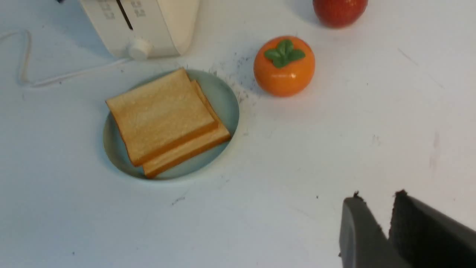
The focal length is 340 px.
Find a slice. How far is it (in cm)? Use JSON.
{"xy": [162, 117], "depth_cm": 43.6}
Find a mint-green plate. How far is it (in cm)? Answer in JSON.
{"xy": [217, 90], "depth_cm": 48.4}
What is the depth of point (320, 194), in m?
0.385
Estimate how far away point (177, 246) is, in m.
0.376
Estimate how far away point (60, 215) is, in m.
0.419
